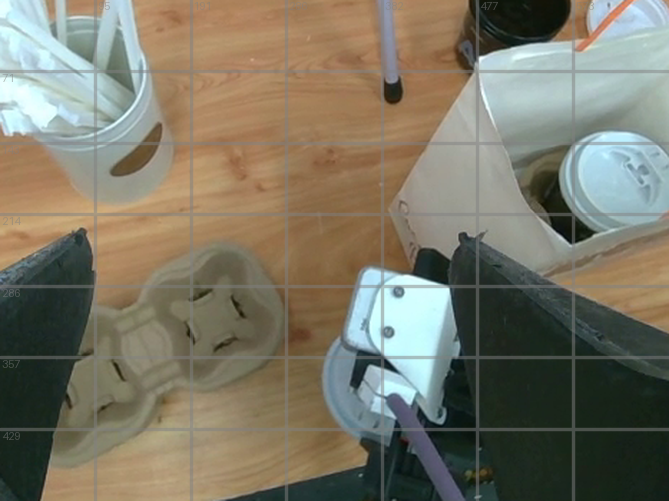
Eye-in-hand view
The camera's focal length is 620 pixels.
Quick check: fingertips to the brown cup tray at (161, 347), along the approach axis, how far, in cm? Estimated 11.2 centimetres.
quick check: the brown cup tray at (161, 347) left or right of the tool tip Going by the photo, left.
